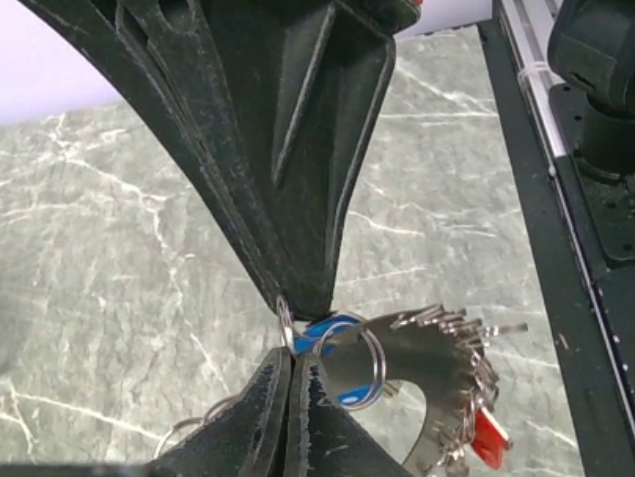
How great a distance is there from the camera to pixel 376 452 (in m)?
0.084

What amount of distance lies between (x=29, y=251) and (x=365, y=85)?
1.701 feet

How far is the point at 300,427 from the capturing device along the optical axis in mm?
94

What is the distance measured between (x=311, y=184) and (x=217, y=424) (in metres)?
0.082

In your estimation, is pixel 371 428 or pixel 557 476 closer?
pixel 557 476

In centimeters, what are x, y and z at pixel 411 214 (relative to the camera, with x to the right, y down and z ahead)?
(7.6, -1.8, 50.4)

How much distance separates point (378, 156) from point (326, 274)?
0.410 meters

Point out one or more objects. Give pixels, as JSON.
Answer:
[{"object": "keyring", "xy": [379, 362]}]

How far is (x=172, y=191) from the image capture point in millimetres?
601

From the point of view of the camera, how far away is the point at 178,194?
0.597 meters

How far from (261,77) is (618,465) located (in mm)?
314

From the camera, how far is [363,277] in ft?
1.555

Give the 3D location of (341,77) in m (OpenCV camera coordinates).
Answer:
(0.007, -0.044, 0.176)

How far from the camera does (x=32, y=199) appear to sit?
651 mm

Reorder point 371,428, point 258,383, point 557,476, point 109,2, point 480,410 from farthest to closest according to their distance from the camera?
1. point 371,428
2. point 557,476
3. point 480,410
4. point 109,2
5. point 258,383

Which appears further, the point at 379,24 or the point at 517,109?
the point at 517,109

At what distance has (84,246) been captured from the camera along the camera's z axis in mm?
581

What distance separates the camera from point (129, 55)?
147mm
